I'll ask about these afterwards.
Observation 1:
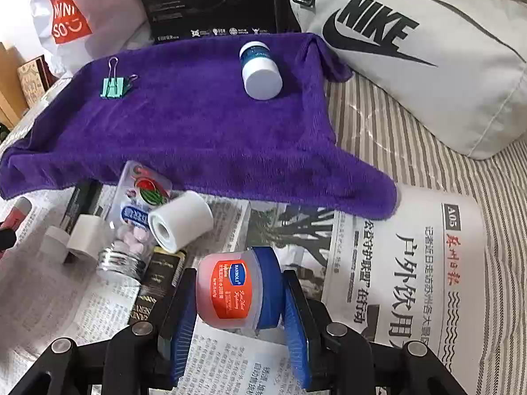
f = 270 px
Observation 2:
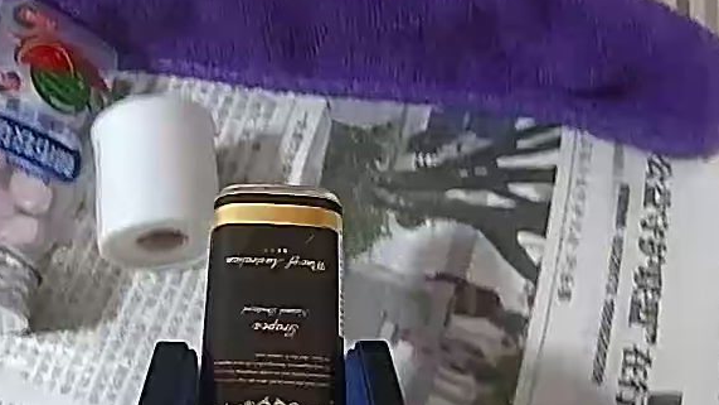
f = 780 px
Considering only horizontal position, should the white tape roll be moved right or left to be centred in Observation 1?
Right

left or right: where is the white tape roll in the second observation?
Left

